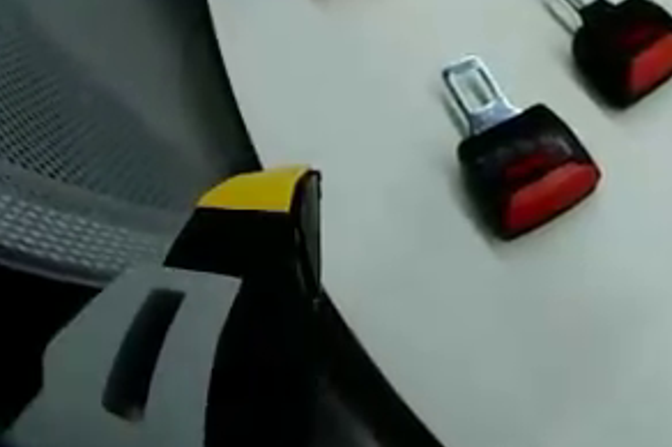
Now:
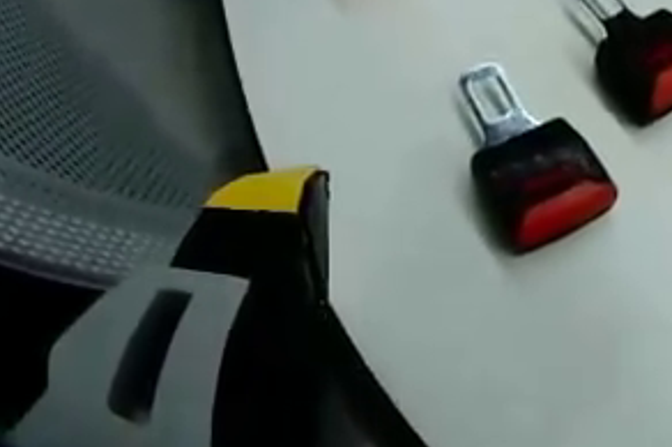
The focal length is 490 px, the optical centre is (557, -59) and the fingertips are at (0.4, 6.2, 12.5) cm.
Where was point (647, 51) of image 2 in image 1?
[622, 37]
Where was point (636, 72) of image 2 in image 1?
[613, 57]
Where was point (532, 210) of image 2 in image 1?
[519, 195]
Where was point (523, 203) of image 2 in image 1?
[510, 189]
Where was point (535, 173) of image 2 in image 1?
[520, 158]
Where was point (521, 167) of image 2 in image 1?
[506, 153]
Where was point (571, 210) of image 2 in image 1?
[557, 194]
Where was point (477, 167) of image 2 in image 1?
[463, 155]
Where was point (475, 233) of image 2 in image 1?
[464, 220]
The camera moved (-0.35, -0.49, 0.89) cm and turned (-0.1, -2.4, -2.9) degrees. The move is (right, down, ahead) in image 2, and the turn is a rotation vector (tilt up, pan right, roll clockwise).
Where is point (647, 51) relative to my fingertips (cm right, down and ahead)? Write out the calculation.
Match in image 1: (622, 37)
Lens distortion: too large to triangulate
Depth ≈ 23.1 cm
Right of the camera ≈ 4.4 cm
Down from the camera ≈ 5.4 cm
From the fingertips = (right, down, depth) − fingertips = (4.4, 5.4, 23.1) − (0.4, 6.2, 12.5) = (4.0, -0.8, 10.6) cm
If I closed now, would that point be between the fingertips? no
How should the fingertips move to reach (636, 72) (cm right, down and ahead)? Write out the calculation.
Match in image 1: (613, 57)
Lens distortion: too large to triangulate
Depth ≈ 22.7 cm
Right of the camera ≈ 3.8 cm
Down from the camera ≈ 6.3 cm
From the fingertips = (right, down, depth) − fingertips = (3.8, 6.3, 22.7) − (0.4, 6.2, 12.5) = (3.4, 0.1, 10.2) cm
If I closed now, would that point be between the fingertips? no
